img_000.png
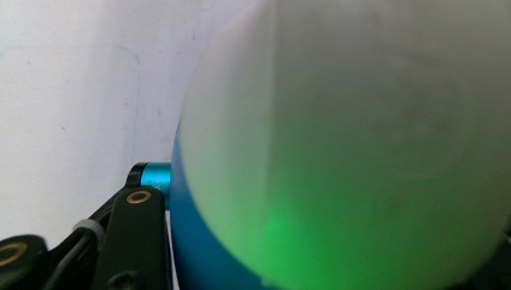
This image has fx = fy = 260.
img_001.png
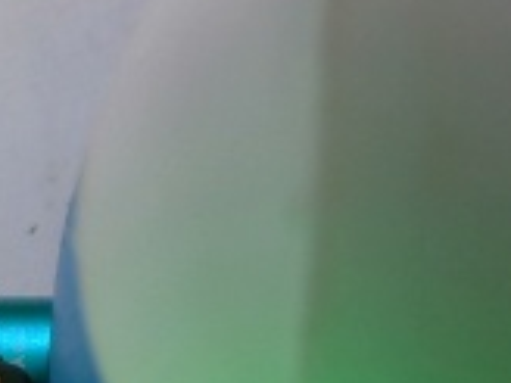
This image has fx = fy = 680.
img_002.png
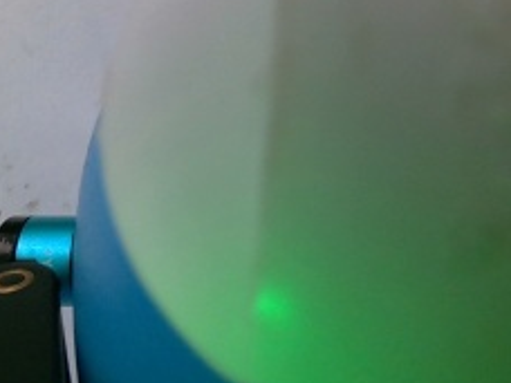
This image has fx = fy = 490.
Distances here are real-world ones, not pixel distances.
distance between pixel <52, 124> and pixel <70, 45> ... 44 mm.
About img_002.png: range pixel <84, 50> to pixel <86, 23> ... 16 mm.
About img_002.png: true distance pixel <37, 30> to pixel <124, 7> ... 46 mm.
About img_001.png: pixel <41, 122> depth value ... 280 mm.
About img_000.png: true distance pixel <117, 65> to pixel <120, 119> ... 67 mm.
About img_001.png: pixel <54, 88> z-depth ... 287 mm.
